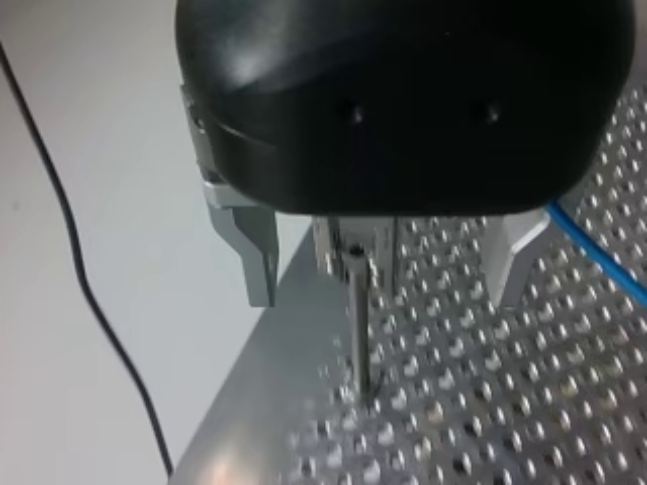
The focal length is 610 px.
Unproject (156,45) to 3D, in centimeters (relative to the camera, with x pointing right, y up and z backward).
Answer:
(-14.5, 17.2, -54.8)

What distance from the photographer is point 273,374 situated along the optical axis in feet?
1.107

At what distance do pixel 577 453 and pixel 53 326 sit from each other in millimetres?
306

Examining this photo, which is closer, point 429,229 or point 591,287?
point 591,287

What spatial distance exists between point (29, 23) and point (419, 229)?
16.58 inches

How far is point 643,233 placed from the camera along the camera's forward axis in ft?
1.235

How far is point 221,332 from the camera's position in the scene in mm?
363

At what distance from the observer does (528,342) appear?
338mm

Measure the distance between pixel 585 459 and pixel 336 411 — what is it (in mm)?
126

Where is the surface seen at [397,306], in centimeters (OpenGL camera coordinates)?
(4.3, -3.7, -35.8)

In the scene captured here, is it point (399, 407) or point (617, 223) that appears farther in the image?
point (617, 223)

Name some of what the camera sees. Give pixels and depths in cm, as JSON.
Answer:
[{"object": "clip", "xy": [358, 267], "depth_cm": 23.6}]

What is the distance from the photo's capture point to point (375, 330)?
0.349 m

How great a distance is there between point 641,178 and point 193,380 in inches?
12.29

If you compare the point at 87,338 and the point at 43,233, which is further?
the point at 43,233

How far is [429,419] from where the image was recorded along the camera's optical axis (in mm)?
316

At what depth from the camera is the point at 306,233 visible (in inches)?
15.61

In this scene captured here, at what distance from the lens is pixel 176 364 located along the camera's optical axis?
35.3 cm
